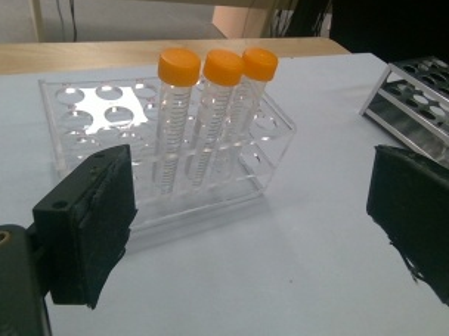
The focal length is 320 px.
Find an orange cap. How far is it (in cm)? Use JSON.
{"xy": [180, 61], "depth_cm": 15.6}
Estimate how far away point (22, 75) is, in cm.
31.3
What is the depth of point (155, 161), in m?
0.181
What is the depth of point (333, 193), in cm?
29.3
